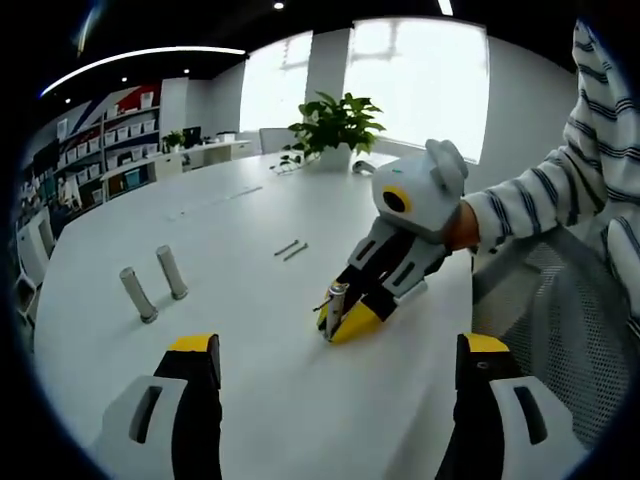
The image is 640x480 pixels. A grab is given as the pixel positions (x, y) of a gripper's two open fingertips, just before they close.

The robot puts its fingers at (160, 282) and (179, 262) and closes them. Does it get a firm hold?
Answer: Yes

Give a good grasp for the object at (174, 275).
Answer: [[156, 279], [185, 265]]

